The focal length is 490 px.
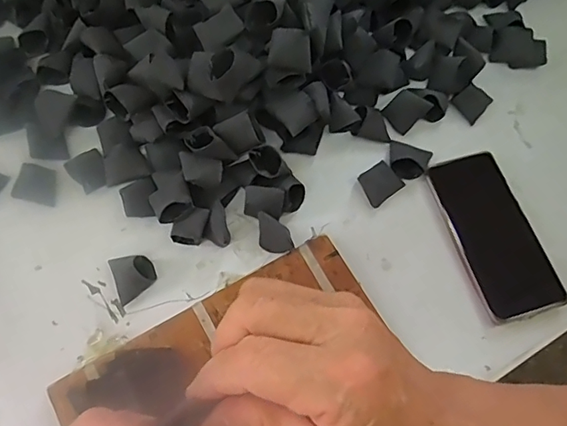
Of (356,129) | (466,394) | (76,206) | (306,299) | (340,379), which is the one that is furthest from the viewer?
(356,129)

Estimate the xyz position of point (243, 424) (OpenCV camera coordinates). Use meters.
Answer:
(-0.015, 0.080, 0.187)

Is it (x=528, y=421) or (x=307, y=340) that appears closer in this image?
(x=307, y=340)

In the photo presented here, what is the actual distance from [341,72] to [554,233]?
0.256 m

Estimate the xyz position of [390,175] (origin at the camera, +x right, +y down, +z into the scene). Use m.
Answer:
(0.105, -0.037, 0.494)

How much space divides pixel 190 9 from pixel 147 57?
76mm

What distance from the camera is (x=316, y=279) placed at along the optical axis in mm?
448

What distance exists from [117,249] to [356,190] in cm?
23.8

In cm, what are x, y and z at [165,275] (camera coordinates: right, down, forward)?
(-11.0, 5.8, 45.4)

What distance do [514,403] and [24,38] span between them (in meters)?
0.541

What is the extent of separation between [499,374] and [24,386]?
1.339 feet

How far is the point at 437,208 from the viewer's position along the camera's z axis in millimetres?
492

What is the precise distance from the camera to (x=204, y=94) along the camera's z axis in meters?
0.445

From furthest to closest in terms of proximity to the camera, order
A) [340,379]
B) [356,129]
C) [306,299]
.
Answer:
1. [356,129]
2. [306,299]
3. [340,379]

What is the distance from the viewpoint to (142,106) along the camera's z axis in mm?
471

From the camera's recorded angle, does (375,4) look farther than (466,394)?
Yes

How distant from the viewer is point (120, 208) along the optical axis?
0.464m

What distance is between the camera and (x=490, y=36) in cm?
55.9

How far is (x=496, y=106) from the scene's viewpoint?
55.3cm

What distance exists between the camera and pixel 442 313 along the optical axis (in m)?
0.465

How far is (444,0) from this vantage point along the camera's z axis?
56.7cm

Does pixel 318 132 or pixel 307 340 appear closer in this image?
pixel 307 340

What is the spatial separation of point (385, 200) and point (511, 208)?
12.2 centimetres
